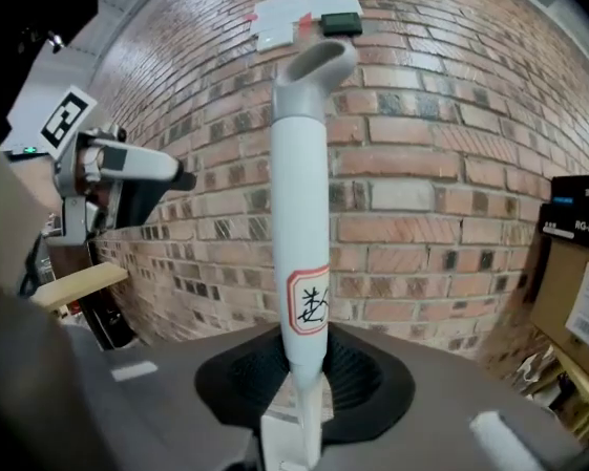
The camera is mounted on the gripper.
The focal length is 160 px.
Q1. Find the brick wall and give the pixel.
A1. (443, 190)

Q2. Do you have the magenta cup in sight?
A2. no

